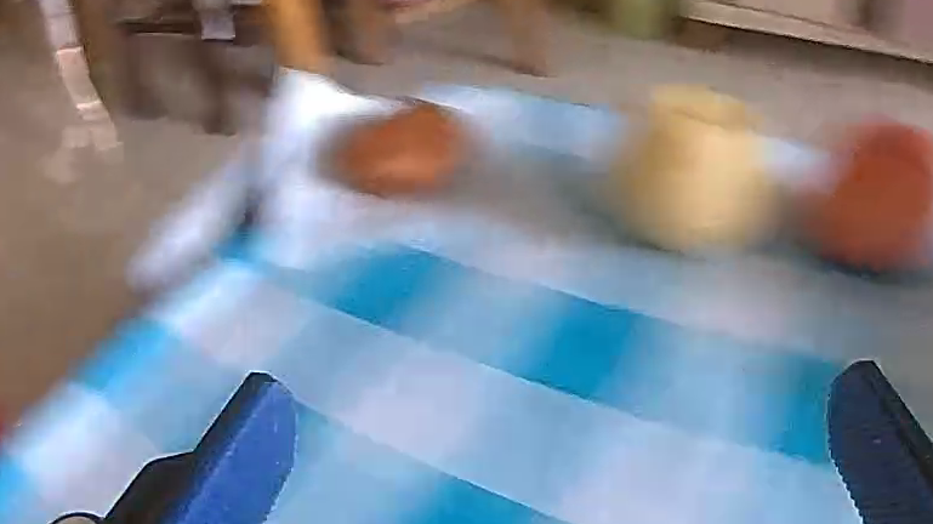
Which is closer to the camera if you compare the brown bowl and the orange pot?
the orange pot
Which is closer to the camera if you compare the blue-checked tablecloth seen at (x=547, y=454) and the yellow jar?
the blue-checked tablecloth
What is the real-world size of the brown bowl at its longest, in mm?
roughly 85 mm
